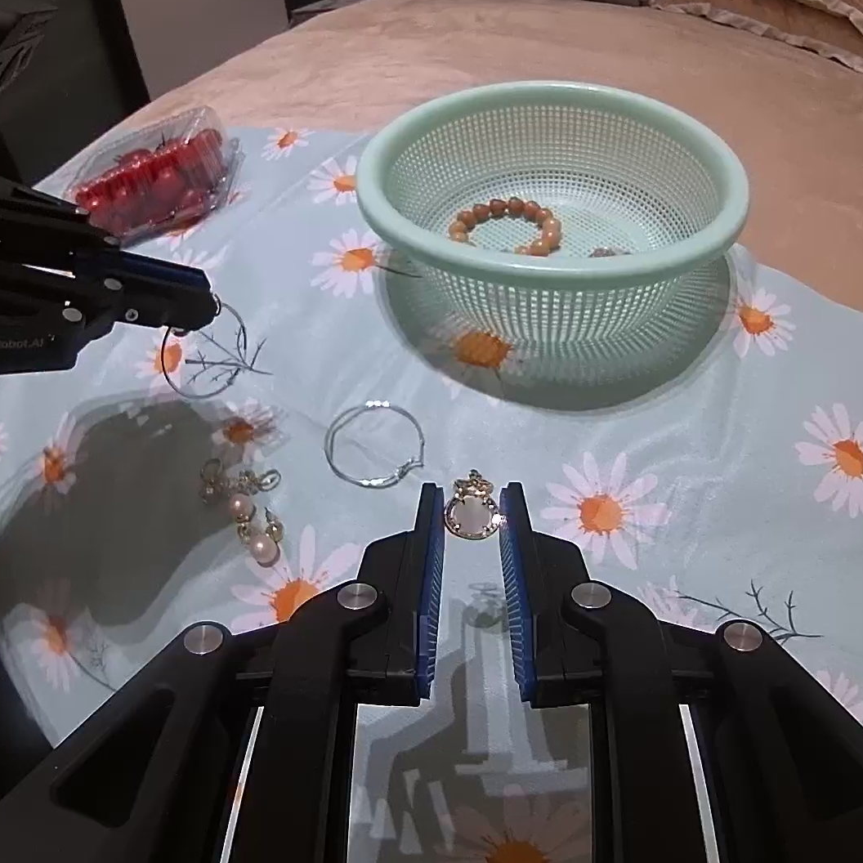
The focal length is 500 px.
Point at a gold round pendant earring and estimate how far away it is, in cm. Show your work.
Pixel: (474, 512)
Endpoints: (466, 477), (475, 540)
Size in the image = √((475 - 466)² + (540 - 477)²) = 64 px
Physical size ≈ 1.6 cm
Depth = focal length · physical size / size in the image = 500 · 1.6 / 64 = 12.5 cm
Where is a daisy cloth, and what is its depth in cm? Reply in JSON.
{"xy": [791, 404], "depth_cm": 21.4}
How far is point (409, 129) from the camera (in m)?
0.280
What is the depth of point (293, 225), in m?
0.334
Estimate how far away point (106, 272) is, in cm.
15.1
